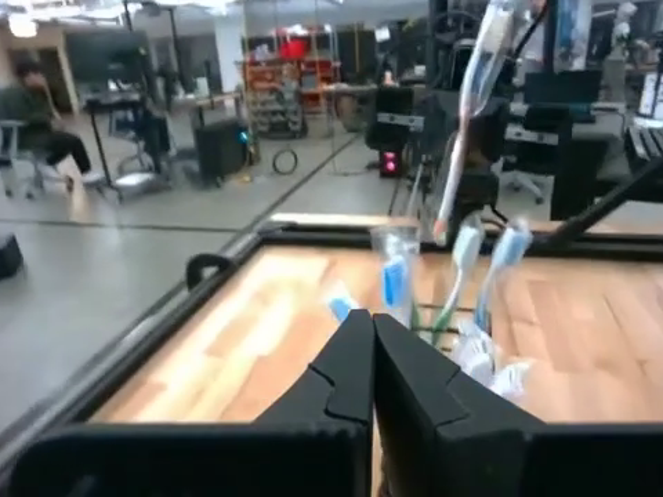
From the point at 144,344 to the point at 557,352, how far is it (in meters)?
0.471

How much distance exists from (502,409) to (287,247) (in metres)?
0.740

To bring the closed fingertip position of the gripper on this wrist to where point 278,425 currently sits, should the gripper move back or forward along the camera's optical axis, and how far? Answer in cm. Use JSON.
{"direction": "back", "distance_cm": 7.3}

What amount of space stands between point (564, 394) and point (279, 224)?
0.565 metres

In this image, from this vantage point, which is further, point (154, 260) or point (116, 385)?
point (154, 260)

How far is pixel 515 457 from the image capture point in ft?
0.133

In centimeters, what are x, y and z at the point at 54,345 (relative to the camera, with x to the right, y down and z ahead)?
(-108.4, 38.1, 172.7)

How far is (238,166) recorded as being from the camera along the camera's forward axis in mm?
3638

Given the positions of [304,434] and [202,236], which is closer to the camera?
[304,434]

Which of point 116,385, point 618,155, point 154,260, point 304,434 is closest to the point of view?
point 304,434

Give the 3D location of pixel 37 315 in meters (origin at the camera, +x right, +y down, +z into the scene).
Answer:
(-1.291, 0.294, 1.941)

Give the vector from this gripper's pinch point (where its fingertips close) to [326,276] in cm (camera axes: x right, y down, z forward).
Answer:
(-1.7, 2.3, 57.8)

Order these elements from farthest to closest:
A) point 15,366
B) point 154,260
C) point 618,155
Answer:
point 154,260
point 15,366
point 618,155

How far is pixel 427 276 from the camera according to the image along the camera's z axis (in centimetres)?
65.6

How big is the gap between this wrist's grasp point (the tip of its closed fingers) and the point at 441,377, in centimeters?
3.8

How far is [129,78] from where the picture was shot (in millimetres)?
3164

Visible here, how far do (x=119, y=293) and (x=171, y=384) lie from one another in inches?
70.63

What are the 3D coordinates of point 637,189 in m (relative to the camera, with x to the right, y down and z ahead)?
(0.461, -0.089, 0.671)

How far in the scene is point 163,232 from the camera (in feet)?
9.035

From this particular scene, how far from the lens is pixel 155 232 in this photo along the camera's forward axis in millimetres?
2762

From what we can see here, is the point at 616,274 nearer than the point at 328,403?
No

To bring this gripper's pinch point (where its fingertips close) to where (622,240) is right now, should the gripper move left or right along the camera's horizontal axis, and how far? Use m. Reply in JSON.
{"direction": "right", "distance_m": 0.448}

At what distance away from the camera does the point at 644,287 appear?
60.2 cm

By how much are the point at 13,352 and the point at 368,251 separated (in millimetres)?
1645

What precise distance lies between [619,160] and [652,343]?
541 mm

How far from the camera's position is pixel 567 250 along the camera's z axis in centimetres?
69.3

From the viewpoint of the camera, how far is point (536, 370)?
0.473 metres
